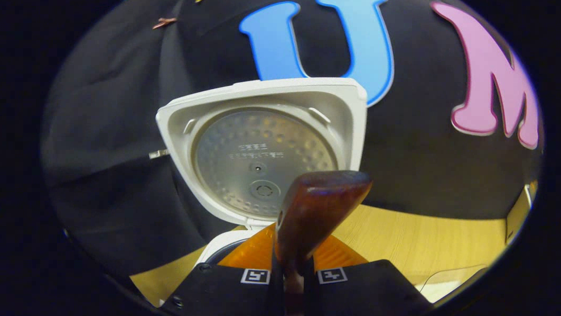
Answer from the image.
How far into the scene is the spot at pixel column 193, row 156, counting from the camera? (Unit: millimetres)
approx. 199 mm

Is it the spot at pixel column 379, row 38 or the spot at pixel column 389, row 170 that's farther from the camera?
the spot at pixel column 389, row 170

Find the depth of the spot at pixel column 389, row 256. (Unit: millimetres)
approx. 290 mm

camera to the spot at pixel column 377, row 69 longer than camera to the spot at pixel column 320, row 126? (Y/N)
Y

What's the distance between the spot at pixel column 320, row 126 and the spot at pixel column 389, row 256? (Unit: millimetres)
approx. 411 mm

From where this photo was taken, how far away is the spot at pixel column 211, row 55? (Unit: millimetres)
approx. 356 mm

